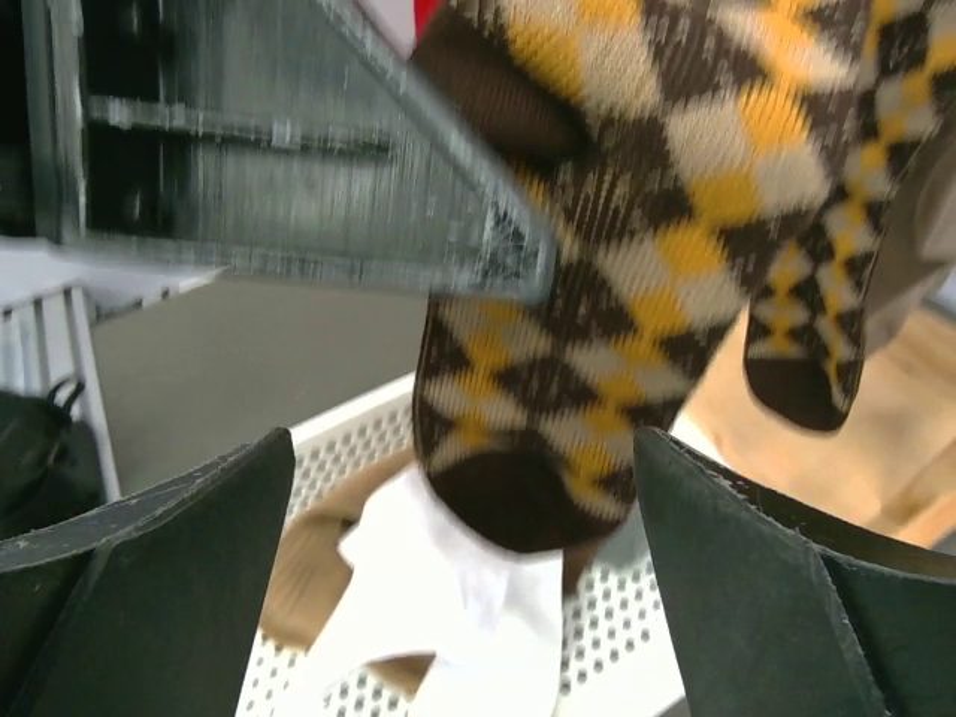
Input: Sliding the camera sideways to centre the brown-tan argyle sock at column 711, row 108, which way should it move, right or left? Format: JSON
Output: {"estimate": "right"}
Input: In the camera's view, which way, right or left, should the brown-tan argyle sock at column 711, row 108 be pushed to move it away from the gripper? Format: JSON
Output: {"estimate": "right"}
